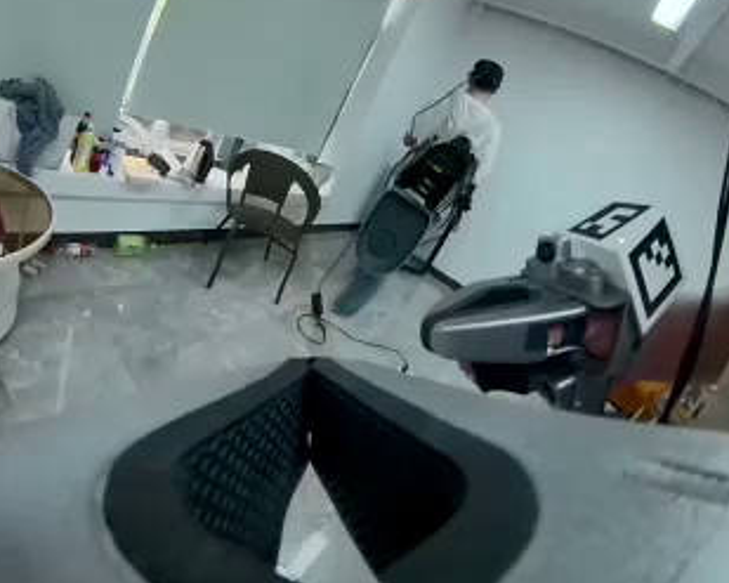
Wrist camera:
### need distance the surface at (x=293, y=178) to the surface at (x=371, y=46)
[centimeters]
Approximately 145.7 cm.

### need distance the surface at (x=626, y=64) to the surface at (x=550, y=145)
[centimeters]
Approximately 106.2 cm.

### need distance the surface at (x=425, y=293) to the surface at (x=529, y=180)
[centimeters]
Approximately 141.7 cm.

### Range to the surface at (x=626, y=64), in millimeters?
Maybe 2466 mm.

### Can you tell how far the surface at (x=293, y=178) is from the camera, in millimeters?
About 1953 mm from the camera.

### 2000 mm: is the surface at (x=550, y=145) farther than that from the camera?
yes

